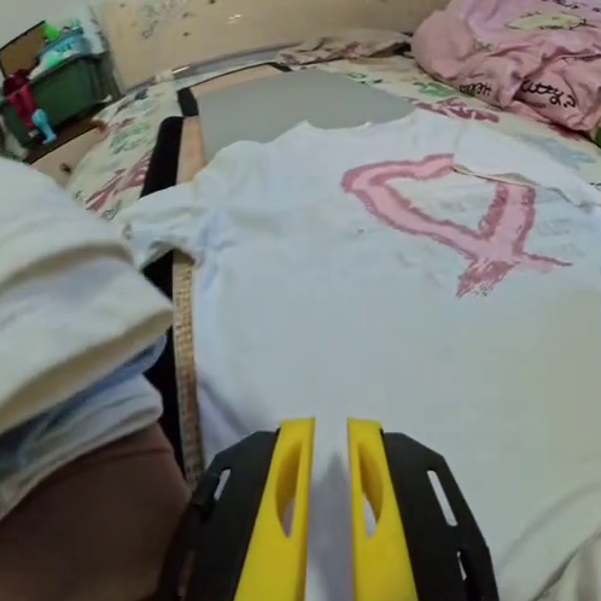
I'd like the distance from the camera to pixel (246, 211).
Answer: Roughly 55.6 centimeters
Which one is farther, camera-wise: pixel (524, 178) or pixel (560, 220)?
Answer: Pixel (524, 178)
Judging from the image, how far is pixel (233, 176) from pixel (246, 211)?
Answer: Roughly 16.0 centimeters
Assess if pixel (155, 502) is at a larger distance from the camera than pixel (233, 176).
Answer: No
please estimate depth for pixel (241, 377)
Answer: Roughly 35.1 centimeters
